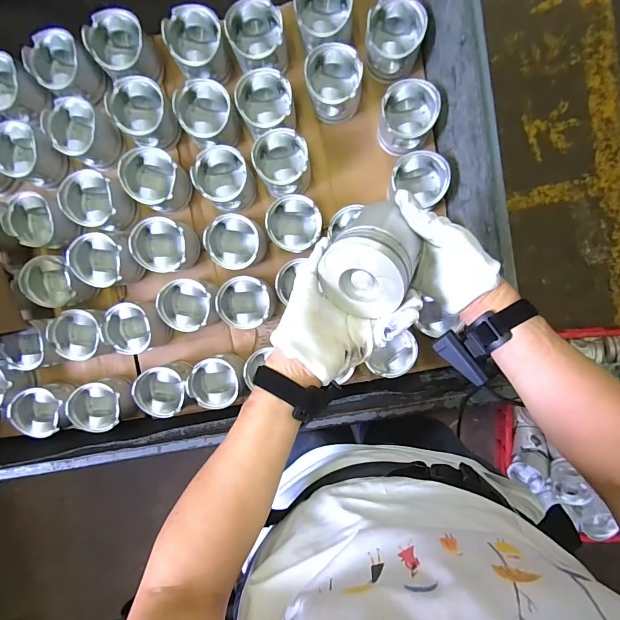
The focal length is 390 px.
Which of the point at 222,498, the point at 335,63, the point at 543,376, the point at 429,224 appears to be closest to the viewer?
the point at 222,498

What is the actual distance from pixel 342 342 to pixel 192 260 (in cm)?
45.1

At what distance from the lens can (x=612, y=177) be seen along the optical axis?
1.164 meters

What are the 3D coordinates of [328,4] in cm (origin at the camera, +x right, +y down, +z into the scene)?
(3.4, -51.2, 69.8)

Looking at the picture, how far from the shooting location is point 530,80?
116.9cm

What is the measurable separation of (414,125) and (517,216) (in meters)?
0.668

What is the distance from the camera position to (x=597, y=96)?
1.162 m

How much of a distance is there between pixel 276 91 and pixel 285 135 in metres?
0.083

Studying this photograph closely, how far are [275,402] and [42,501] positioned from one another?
5.006ft

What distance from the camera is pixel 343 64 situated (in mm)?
683

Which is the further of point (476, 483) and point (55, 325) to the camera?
point (55, 325)

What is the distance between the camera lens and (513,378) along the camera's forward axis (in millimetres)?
379

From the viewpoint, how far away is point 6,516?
132.1cm

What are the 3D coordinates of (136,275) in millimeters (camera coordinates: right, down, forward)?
(-322, -61, 740)

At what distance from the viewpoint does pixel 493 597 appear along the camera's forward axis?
187 mm

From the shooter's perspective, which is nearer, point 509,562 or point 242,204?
point 509,562

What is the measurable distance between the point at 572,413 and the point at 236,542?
1.040 ft

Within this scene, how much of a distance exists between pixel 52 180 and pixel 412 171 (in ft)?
2.112

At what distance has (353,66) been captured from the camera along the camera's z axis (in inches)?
26.94

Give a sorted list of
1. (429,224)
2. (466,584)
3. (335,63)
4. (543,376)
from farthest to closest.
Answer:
(335,63)
(429,224)
(543,376)
(466,584)

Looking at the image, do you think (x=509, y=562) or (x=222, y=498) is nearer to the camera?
(x=509, y=562)

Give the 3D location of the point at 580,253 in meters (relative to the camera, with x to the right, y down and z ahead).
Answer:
(0.834, -0.168, 1.178)

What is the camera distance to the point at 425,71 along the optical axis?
0.726 meters
